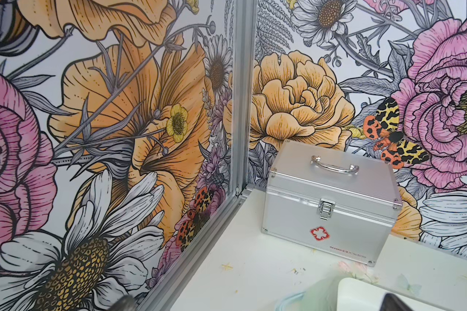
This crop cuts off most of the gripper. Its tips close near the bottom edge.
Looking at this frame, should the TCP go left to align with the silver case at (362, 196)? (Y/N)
N.
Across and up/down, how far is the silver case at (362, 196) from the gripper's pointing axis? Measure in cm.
Right by 18.8 centimeters; down by 15.9 centimeters.
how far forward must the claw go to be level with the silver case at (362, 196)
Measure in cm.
32.6 centimeters.
